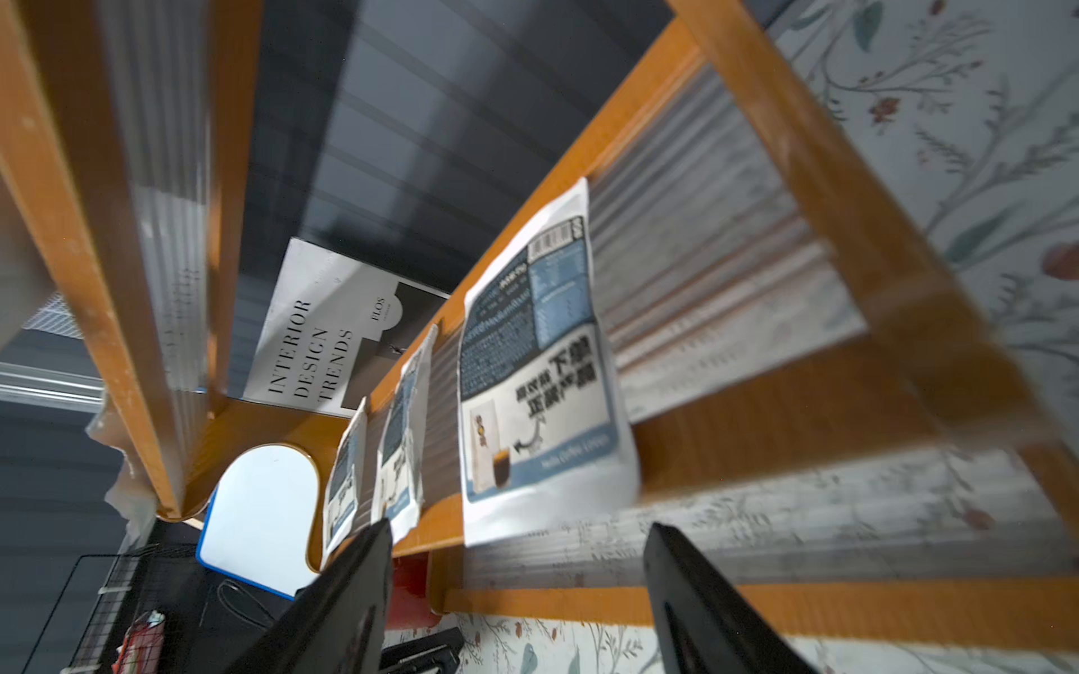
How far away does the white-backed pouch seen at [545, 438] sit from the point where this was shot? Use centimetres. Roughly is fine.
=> roughly 13 cm
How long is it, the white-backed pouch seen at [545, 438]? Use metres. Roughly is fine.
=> roughly 0.12 m
